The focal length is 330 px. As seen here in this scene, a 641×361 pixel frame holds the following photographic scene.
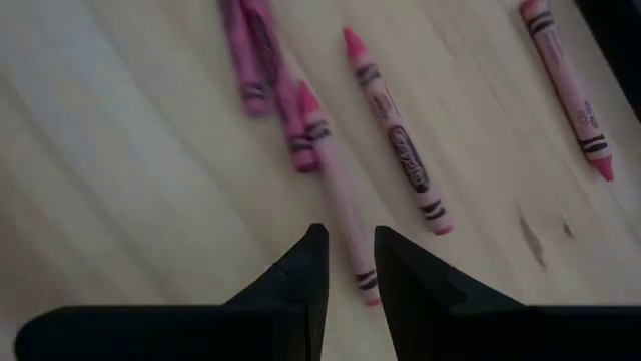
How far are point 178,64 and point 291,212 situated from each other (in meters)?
0.069

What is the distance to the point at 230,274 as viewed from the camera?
4.83 inches

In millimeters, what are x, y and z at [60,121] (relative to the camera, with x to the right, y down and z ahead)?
(-93, -21, 114)

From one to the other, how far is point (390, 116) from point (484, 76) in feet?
0.162

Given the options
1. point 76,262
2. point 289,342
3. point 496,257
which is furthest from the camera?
point 496,257

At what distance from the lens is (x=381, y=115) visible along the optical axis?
0.427ft

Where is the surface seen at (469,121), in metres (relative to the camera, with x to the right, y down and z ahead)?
(0.062, -0.026, 0.140)

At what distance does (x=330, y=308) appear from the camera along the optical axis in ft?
0.423

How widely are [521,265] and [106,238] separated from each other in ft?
0.551

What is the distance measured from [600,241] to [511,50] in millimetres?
97

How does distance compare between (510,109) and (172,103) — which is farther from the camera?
(510,109)

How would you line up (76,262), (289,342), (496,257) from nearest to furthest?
(289,342), (76,262), (496,257)

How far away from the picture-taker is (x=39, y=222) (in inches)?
4.41

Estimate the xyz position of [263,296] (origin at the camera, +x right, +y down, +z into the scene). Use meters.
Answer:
(-0.011, 0.021, 0.061)

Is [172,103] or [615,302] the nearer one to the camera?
[172,103]

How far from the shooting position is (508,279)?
0.467 feet

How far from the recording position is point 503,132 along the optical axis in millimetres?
143

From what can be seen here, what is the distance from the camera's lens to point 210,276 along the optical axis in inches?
4.78

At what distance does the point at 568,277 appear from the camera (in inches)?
5.81

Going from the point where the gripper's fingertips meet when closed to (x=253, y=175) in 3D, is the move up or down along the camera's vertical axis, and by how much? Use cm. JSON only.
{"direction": "up", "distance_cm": 2.1}

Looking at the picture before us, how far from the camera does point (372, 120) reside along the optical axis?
13.2cm

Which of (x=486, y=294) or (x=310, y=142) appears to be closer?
(x=486, y=294)

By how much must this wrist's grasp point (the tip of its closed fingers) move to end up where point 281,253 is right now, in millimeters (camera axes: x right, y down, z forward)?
(-27, 9, 17)

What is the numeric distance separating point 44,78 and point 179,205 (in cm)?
6.3

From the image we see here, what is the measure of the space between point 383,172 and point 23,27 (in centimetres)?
13.9

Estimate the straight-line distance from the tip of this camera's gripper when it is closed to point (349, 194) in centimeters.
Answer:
2.6

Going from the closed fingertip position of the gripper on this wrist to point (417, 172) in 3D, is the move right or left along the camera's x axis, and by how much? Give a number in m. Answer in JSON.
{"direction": "right", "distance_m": 0.027}
